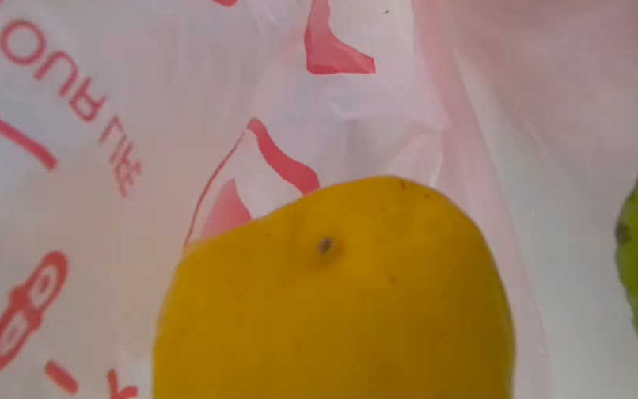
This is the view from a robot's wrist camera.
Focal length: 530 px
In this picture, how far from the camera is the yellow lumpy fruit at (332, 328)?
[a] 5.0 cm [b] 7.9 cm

[b] 7.9 cm

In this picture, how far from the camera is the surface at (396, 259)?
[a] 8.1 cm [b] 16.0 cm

[a] 8.1 cm

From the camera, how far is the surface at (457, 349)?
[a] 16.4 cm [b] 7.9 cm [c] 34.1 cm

[b] 7.9 cm

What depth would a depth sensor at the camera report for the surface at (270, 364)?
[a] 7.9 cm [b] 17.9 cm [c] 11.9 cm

[a] 7.9 cm

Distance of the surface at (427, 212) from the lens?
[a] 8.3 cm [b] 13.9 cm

[a] 8.3 cm

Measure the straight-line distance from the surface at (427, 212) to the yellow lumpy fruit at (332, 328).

2.2 cm

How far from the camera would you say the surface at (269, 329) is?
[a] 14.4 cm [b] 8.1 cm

[b] 8.1 cm

